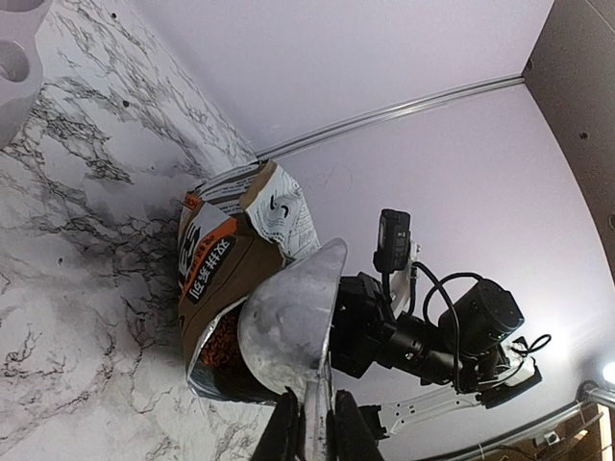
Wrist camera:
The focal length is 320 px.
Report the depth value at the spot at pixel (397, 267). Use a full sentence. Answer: The camera depth at the spot at pixel (397, 267) is 27.6 cm.
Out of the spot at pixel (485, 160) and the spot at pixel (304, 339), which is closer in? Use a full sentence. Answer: Between the spot at pixel (485, 160) and the spot at pixel (304, 339), the one more in the foreground is the spot at pixel (304, 339).
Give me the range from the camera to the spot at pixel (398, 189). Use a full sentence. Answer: Looking through the camera, the spot at pixel (398, 189) is about 90.3 cm away.
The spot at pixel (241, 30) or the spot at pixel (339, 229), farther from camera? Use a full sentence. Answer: Of the spot at pixel (241, 30) and the spot at pixel (339, 229), the more remote from the camera is the spot at pixel (339, 229).
